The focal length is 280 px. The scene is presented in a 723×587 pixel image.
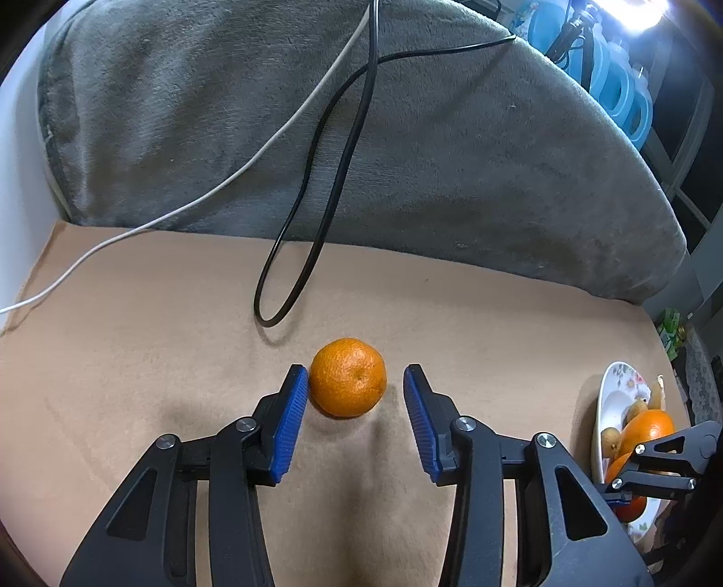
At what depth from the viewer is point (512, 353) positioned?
0.598 ft

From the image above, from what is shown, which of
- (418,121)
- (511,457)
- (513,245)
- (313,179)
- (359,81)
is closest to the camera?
(511,457)

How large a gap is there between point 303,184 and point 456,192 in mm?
104

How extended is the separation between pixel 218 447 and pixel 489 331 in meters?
0.188

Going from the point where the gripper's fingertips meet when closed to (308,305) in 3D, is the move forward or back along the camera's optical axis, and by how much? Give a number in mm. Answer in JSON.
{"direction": "forward", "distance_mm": 34}

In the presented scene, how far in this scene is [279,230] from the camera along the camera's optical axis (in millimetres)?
188

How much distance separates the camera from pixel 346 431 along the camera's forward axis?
125 millimetres

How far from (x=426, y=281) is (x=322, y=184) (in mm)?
102

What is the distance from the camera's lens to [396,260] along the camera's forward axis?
21.1 centimetres

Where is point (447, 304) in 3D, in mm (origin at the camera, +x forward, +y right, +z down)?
(195, 66, 3)

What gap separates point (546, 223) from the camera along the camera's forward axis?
195mm

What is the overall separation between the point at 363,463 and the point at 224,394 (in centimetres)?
7.5

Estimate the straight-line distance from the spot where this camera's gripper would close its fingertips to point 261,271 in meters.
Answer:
0.087

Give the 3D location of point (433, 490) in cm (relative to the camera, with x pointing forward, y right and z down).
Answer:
(11.3, 3.8, 9.5)

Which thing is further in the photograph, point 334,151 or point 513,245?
point 513,245

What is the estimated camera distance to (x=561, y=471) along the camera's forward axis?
1.97 inches

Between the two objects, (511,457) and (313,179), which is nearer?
(511,457)

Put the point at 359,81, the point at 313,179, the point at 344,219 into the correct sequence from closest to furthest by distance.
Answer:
1. the point at 359,81
2. the point at 313,179
3. the point at 344,219

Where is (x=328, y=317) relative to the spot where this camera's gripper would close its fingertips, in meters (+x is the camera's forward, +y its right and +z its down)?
(0.033, -0.016, -0.025)

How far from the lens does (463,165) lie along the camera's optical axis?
15.8 centimetres

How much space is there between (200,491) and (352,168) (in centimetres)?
19.4

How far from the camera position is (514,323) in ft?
0.666

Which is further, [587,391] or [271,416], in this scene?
[587,391]

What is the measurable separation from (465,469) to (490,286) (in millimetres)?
194

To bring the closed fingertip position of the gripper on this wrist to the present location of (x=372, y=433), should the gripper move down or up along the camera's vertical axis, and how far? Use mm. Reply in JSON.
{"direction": "down", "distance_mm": 31}

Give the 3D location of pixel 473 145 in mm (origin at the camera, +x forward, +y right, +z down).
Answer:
(145, 74, -99)

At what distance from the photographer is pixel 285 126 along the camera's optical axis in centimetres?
12.8
